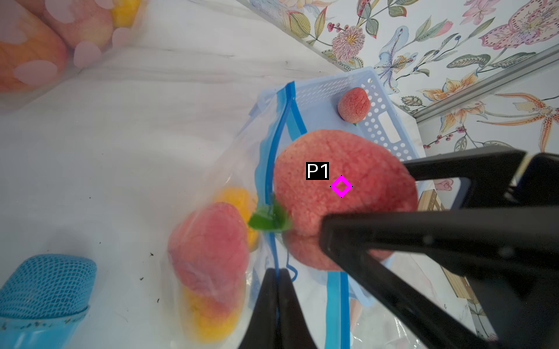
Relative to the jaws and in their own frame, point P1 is 3.0 centimetres right, 4.1 centimetres up and 1.6 centimetres forward.
